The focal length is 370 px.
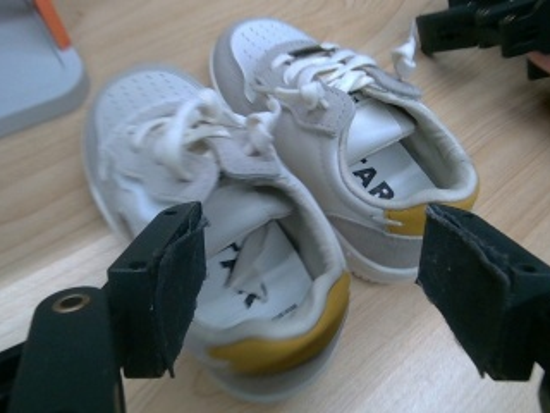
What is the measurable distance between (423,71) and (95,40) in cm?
21.0

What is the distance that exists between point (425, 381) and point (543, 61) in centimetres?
18.4

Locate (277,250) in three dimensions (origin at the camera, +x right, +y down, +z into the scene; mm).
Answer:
(1, 18, 155)

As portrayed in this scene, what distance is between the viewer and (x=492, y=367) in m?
0.069

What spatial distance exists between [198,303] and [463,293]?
0.313ft

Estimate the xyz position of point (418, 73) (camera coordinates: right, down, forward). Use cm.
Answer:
(9.6, -8.9, 24.7)

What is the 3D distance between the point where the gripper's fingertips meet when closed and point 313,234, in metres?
0.015

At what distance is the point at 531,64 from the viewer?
22.7 cm

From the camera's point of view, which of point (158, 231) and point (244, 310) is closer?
point (158, 231)

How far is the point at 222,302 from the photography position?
145 mm

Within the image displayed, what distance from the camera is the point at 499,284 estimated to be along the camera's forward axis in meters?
0.067

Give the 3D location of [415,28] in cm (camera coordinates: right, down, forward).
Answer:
(9.8, -12.5, 25.9)

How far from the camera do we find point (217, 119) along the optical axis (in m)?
0.131

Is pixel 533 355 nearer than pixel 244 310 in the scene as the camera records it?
Yes

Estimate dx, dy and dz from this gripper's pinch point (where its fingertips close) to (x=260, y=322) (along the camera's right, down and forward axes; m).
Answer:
(-0.015, 0.024, -0.012)

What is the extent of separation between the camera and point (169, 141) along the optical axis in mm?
125

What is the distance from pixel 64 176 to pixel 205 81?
0.308 ft

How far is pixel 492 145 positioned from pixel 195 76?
0.186 m

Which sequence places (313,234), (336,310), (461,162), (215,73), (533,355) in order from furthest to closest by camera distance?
(215,73)
(461,162)
(313,234)
(336,310)
(533,355)

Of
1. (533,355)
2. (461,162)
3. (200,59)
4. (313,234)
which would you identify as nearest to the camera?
(533,355)

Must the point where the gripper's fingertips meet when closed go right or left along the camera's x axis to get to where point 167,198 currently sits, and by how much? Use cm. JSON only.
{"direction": "left", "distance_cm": 4.5}

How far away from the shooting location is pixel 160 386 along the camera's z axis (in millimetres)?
151

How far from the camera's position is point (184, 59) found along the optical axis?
0.746ft

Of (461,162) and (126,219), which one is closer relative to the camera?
(126,219)

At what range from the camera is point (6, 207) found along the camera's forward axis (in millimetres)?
175

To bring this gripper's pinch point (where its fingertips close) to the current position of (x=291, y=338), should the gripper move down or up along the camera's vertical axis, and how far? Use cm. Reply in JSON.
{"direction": "down", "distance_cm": 2.7}

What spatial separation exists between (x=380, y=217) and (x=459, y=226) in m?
0.056
